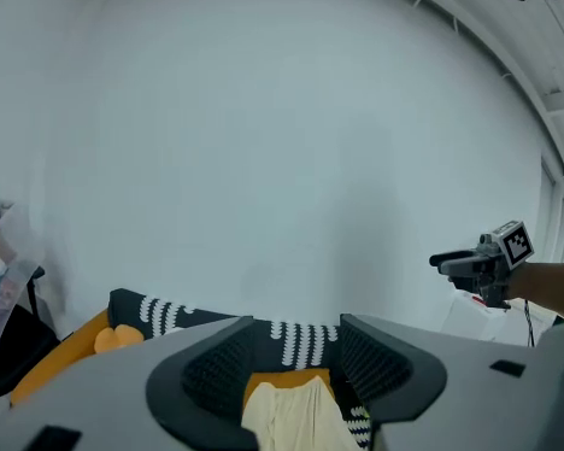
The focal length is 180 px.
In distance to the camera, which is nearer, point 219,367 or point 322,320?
point 219,367

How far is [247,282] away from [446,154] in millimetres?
1136

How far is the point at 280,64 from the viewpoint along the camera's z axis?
60.2cm

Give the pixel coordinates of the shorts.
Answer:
(298, 437)

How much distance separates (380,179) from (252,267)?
0.64 m

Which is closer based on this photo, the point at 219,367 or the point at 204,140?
the point at 219,367

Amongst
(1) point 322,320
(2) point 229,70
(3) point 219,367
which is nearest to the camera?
(3) point 219,367

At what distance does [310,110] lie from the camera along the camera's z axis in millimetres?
639

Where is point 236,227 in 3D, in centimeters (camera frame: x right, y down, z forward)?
(-17.4, 0.7, 69.6)

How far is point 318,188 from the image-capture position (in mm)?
687

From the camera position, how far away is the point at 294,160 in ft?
2.19

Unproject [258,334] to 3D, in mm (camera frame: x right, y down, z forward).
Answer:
(-104, 462, 706)

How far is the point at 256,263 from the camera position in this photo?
720mm

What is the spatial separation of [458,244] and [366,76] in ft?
3.25

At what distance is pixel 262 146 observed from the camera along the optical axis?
2.146 feet

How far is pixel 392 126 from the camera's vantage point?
657mm

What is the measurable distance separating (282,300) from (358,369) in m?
0.73

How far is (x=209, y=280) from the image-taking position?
0.72 m
